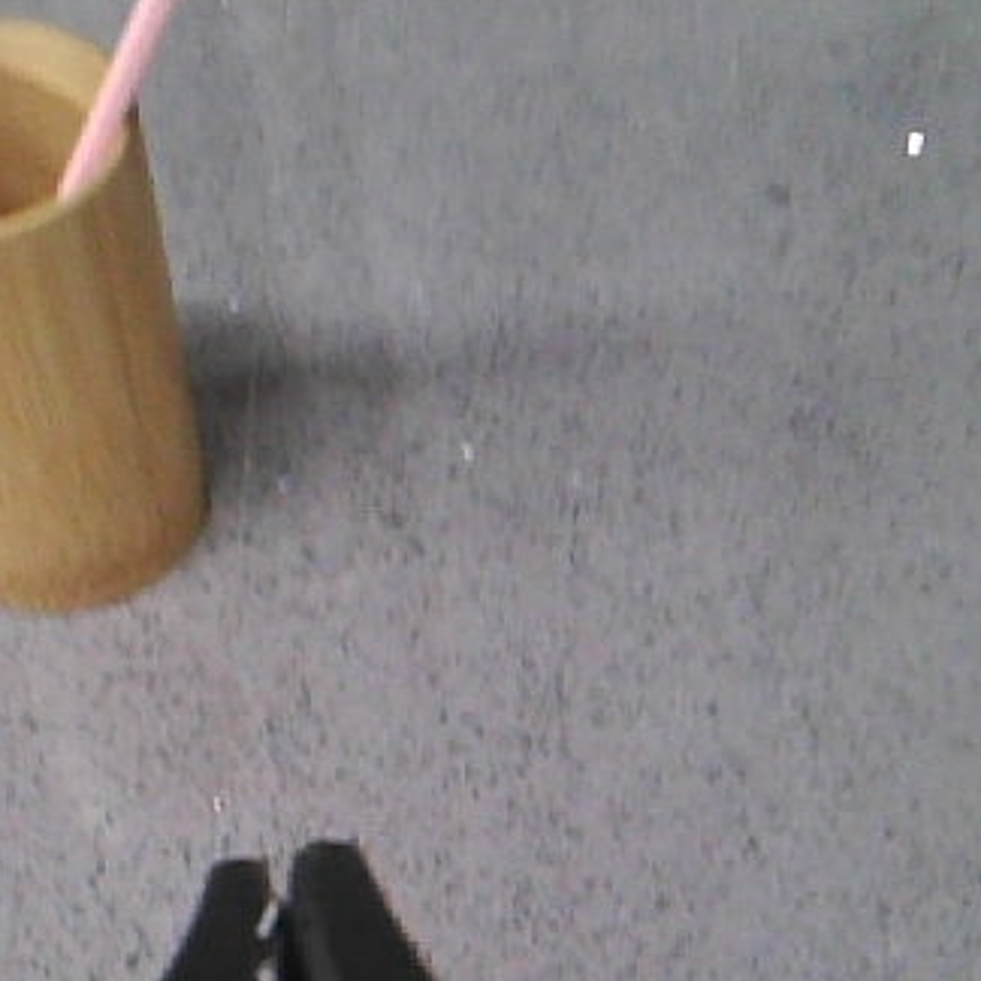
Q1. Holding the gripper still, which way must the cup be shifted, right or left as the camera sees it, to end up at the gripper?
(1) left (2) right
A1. (2)

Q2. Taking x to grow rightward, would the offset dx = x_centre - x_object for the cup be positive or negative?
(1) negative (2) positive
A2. (2)

